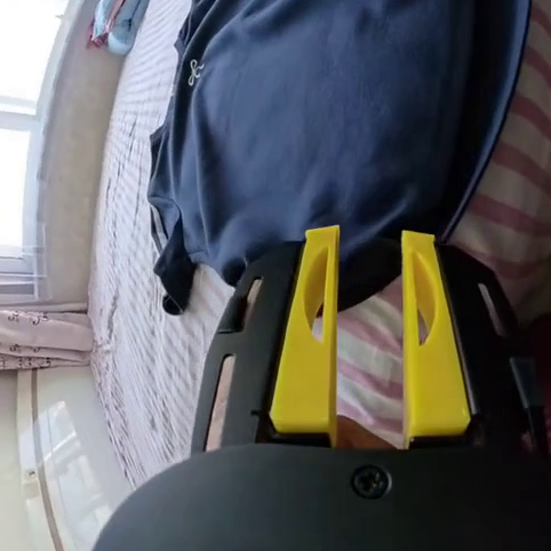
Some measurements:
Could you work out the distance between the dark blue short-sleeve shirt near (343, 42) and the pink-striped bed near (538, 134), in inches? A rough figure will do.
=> 6 inches
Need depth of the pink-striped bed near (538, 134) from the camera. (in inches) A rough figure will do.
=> 5 inches
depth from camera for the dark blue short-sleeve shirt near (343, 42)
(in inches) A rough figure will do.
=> 7 inches
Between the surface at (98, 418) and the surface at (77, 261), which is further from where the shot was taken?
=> The surface at (77, 261)
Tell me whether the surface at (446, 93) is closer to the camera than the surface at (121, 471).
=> Yep
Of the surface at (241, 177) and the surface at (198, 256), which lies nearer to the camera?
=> The surface at (241, 177)
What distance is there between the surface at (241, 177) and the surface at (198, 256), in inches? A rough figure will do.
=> 5 inches
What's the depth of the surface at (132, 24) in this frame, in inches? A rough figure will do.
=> 42 inches
